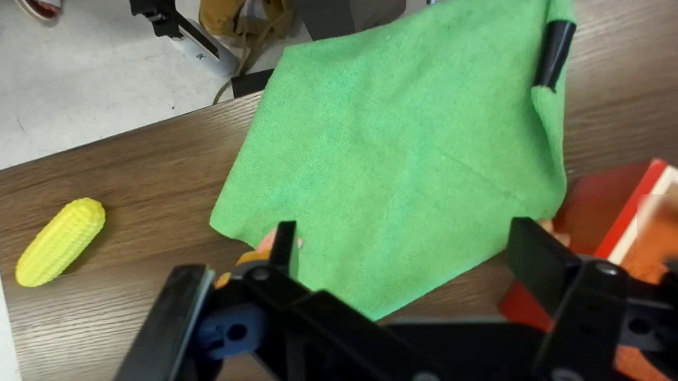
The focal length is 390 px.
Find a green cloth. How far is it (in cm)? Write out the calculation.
Location: (402, 148)
Edges: (235, 160), (563, 160)
Size in pixels = 563 − 235 = 328 px
Real size ≈ 23.9 cm
Depth = focal length × real size ÷ size in pixels = 390 × 23.9 ÷ 328 = 28.4 cm
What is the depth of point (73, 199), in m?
0.339
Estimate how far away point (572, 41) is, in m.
0.284
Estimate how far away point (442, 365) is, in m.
0.077
